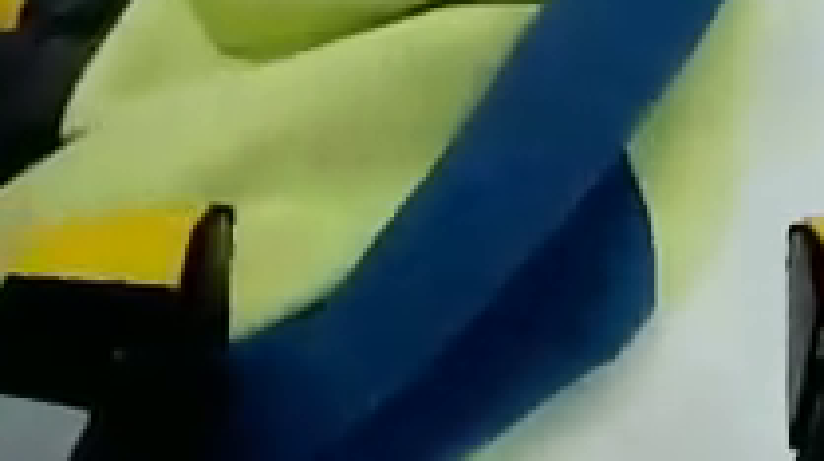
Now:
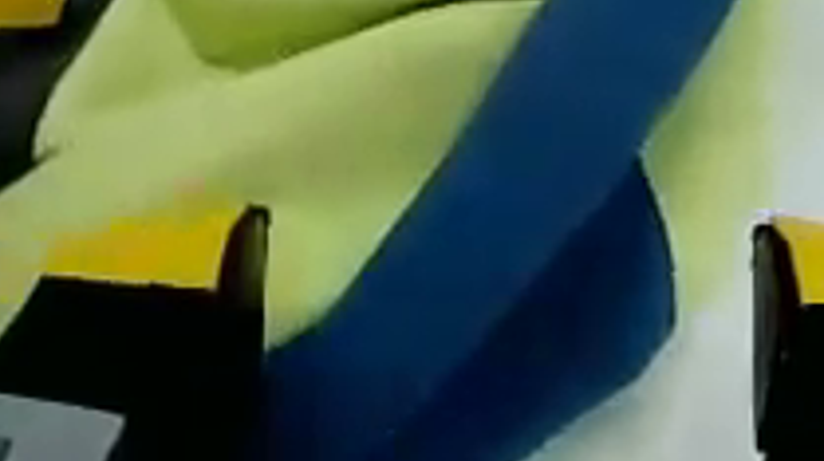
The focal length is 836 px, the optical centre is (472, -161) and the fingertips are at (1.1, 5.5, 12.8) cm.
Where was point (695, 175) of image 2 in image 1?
[676, 172]
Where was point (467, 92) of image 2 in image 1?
[466, 91]
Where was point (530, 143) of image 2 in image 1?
[523, 140]
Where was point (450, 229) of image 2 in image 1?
[449, 216]
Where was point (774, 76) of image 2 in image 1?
[753, 85]
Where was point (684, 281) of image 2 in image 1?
[664, 266]
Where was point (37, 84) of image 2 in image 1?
[66, 67]
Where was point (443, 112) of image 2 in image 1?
[446, 107]
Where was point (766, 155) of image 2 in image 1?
[743, 156]
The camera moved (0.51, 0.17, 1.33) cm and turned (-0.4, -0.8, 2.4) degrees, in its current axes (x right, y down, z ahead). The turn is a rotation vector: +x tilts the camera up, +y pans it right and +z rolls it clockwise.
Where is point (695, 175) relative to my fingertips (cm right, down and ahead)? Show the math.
In image 1: (676, 172)
Lens distortion: large, but it mostly cancels out here
Corrected for the turn = (676, 172) rotated by (0.4, 0.8, -2.4) degrees = (702, 157)
Disparity in y = 157 - 175 = -18 px
Pixels from centre = 157 - (-161) = 318 px
Depth = (focal length * move down - pixels from centre * move ahead) / disparity = (836 * 0.17 - 318 * 1.33) / (-18) = (142.12 - 422.94) / (-18) = -280.82 / (-18) = 15.6 cm
Right of the camera ~ 4.5 cm
Down from the camera ~ 6.8 cm
Offset = (right, down, depth) - fingertips = (4.5, 6.8, 15.6) - (1.1, 5.5, 12.8) = (3.4, 1.3, 2.8) cm
Between the fingers? no
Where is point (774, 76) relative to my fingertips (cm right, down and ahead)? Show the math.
In image 1: (753, 85)
Lens distortion: too large to triangulate
Depth ~ 17.7 cm
Right of the camera ~ 6.9 cm
Down from the camera ~ 5.4 cm
Offset = (right, down, depth) - fingertips = (6.9, 5.4, 17.7) - (1.1, 5.5, 12.8) = (5.8, -0.1, 4.9) cm
Between the fingers? no
